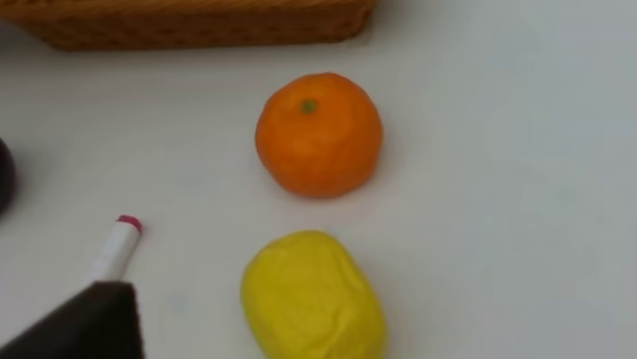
Along the gripper's pointing direction, the marker lies ahead of the fingertips by 26.2 cm.
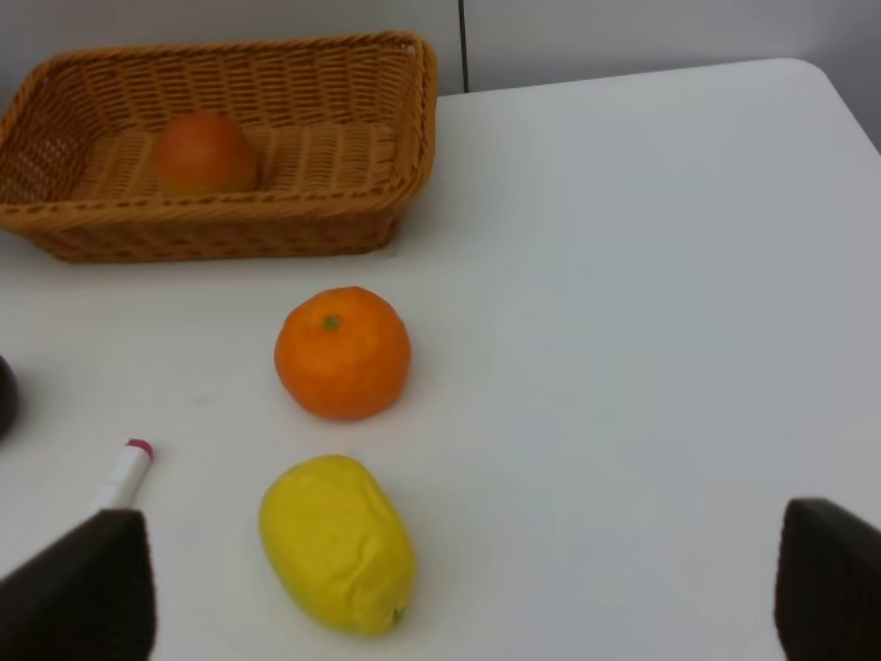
Along the gripper's pointing direction, the orange-coloured fruit at (344,343) lies ahead of the fingertips by 28.6 cm.
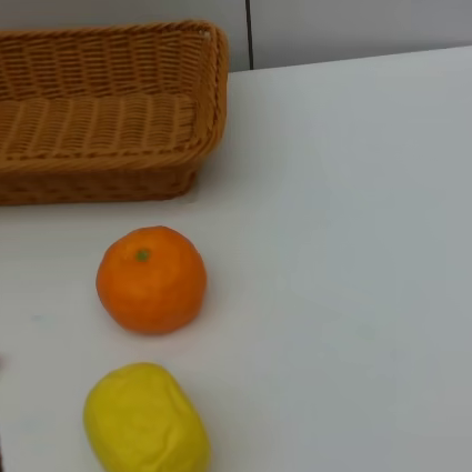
Along the gripper's pointing direction, the lemon lies ahead of the fingertips by 18.9 cm.
